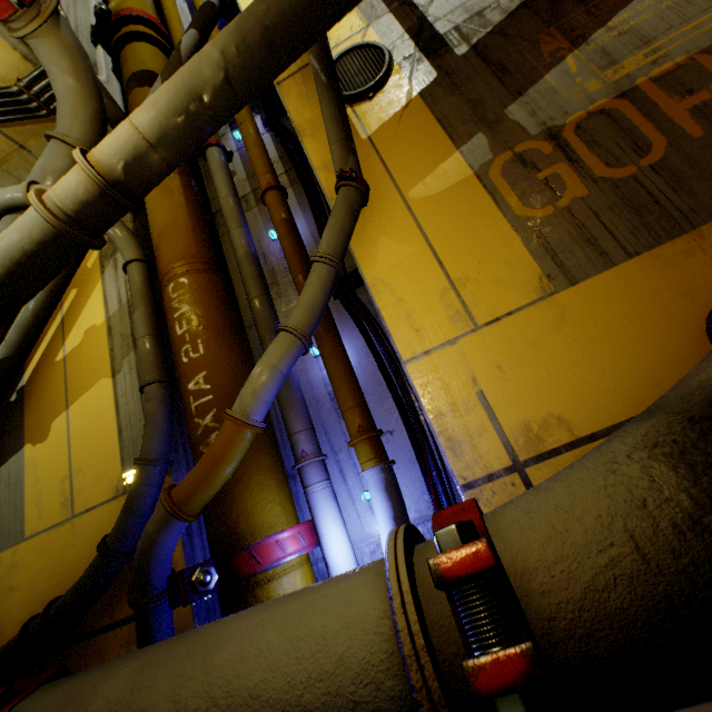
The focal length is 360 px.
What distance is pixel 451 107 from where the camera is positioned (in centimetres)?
358

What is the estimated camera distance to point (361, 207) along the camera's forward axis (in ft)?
10.6

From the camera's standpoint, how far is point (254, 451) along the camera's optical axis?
3.07 metres

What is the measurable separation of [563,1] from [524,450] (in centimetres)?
438

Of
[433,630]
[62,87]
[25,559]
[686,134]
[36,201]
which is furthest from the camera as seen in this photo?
[62,87]

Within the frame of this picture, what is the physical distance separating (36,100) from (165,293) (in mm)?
3479

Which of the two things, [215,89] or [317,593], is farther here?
[215,89]

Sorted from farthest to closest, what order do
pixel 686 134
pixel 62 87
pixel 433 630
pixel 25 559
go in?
pixel 62 87 > pixel 25 559 > pixel 686 134 > pixel 433 630

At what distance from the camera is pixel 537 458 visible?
2512 mm

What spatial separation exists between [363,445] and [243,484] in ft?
3.37

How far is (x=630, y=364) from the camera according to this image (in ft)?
8.21

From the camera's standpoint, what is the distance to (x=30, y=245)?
3121mm

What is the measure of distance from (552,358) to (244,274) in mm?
3061

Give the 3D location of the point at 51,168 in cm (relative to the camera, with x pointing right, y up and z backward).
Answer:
(-362, 223, -424)

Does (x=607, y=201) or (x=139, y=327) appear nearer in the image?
(x=607, y=201)

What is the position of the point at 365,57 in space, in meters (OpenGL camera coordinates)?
(0.11, 3.42, -4.07)

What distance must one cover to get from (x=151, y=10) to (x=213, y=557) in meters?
8.54

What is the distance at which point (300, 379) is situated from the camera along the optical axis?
3.75m

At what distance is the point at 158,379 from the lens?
341 cm

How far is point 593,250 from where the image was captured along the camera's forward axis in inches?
110

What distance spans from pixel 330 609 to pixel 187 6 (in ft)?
31.4

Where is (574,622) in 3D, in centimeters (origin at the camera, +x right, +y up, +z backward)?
(75, -91, -122)

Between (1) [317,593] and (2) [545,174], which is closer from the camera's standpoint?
(1) [317,593]
